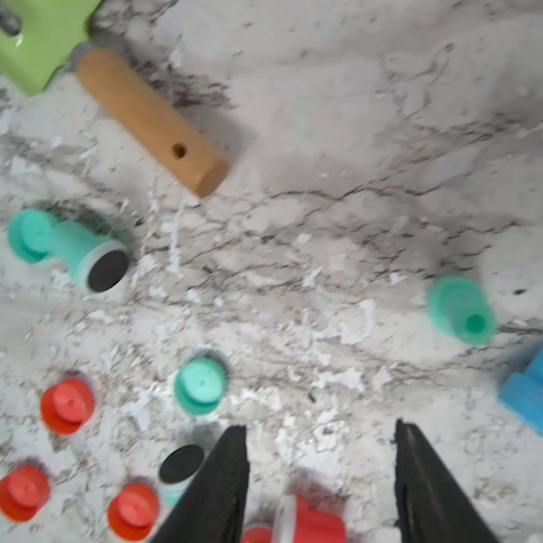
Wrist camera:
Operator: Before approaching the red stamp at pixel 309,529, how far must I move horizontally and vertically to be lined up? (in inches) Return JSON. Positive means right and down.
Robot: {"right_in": -0.1, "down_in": 4.1}
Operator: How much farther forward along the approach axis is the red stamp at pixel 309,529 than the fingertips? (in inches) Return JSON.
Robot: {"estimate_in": 1.4}
